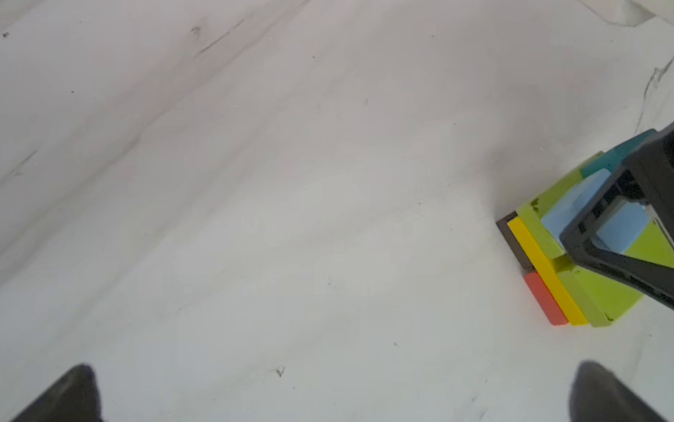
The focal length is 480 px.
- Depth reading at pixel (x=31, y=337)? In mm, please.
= 257
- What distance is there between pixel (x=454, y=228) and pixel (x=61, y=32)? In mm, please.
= 274
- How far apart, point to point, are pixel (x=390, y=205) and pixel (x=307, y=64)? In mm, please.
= 103
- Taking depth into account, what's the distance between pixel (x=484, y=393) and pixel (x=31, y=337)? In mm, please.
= 236
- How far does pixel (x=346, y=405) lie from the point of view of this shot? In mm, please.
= 270
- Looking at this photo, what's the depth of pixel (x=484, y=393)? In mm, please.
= 281
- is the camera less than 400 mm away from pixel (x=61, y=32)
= yes
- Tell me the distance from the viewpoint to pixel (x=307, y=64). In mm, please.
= 313
